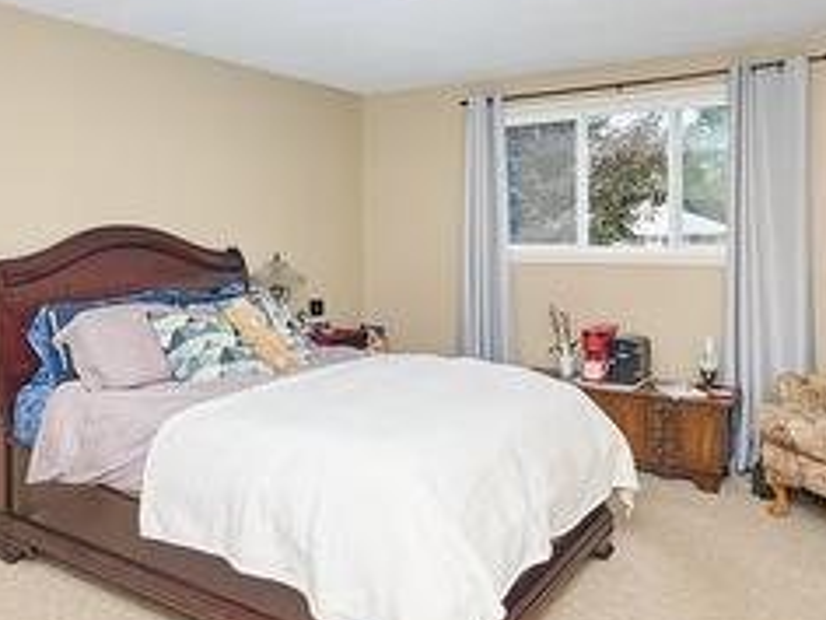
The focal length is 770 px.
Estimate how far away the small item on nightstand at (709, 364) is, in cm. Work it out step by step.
Opposite edges: (708, 337), (708, 391)
Actual size ≈ 30.2 cm
Size in pixels = 391 − 337 = 54 px
Distance from the camera = focal length × actual size ÷ size in pixels = 770 × 30.2 ÷ 54 = 430.6 cm
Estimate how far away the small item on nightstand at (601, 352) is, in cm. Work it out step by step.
Opposite edges: (602, 322), (591, 381)
Actual size ≈ 35.3 cm
Size in pixels = √((602 − 591)² + (381 − 322)²) = 60 px
Distance from the camera = focal length × actual size ÷ size in pixels = 770 × 35.3 ÷ 60 = 453.0 cm
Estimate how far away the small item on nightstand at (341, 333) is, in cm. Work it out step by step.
Opposite edges: (308, 332), (367, 336)
Actual size ≈ 37.9 cm
Size in pixels = √((367 − 308)² + (336 − 332)²) = 59 px
Distance from the camera = focal length × actual size ÷ size in pixels = 770 × 37.9 ÷ 59 = 494.6 cm
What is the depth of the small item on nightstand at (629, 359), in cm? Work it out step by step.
Opposite edges: (629, 333), (629, 386)
Actual size ≈ 30.5 cm
Size in pixels = 386 − 333 = 53 px
Distance from the camera = focal length × actual size ÷ size in pixels = 770 × 30.5 ÷ 53 = 443.1 cm
